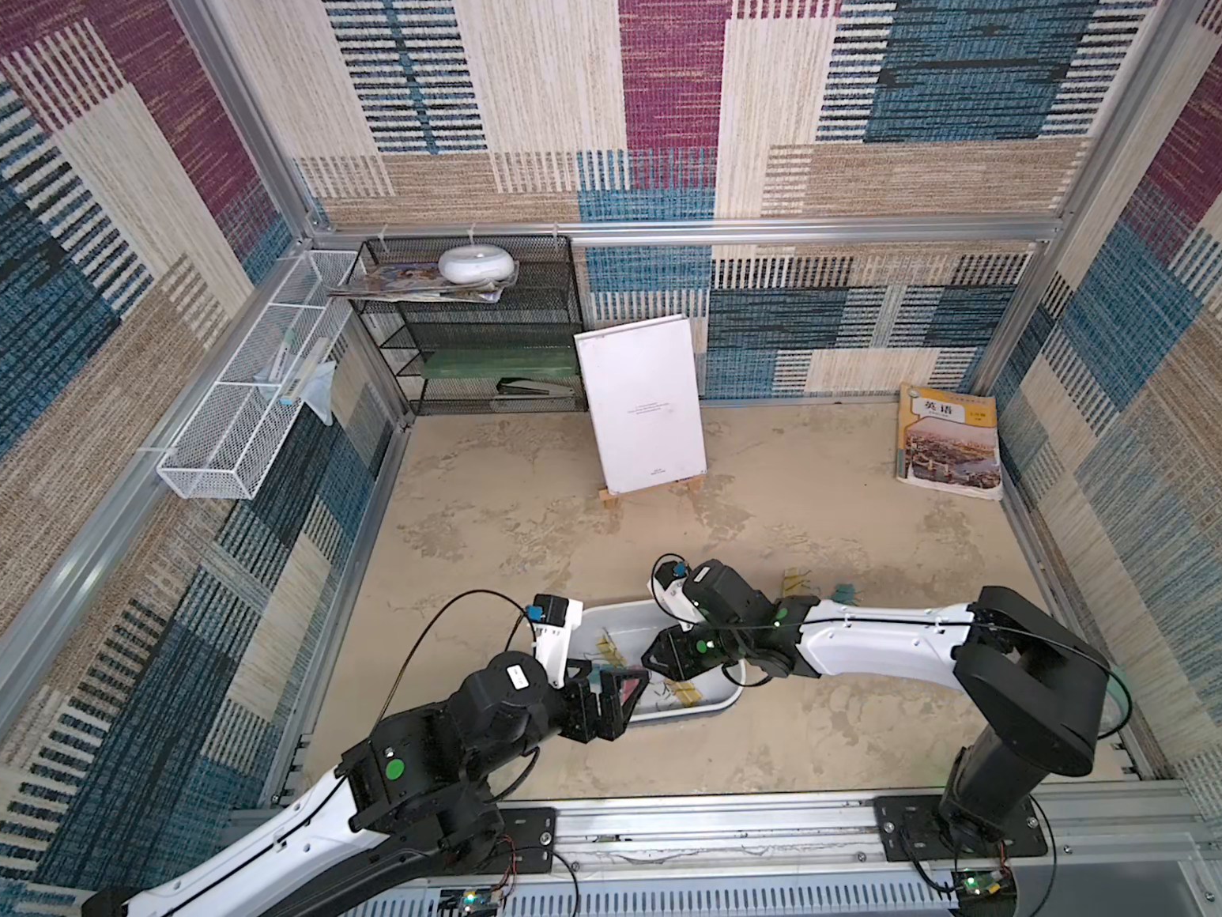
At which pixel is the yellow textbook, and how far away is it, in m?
(948, 440), 1.148 m
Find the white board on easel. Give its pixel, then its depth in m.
(647, 419), 0.959 m
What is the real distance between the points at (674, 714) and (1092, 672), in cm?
47.5
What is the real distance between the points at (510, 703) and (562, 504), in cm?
59.4
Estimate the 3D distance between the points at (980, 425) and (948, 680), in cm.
84.6
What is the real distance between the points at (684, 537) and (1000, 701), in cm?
62.2
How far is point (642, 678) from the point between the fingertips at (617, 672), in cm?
5.4
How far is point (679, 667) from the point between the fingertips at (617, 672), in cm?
7.8
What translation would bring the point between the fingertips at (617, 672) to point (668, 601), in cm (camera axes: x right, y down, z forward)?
6.0, -6.4, 8.3
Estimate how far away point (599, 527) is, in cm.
104.5
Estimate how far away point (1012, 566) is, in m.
0.995
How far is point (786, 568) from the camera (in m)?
0.993
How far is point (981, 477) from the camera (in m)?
1.086
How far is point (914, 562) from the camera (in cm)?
100.0
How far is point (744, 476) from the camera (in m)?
1.116
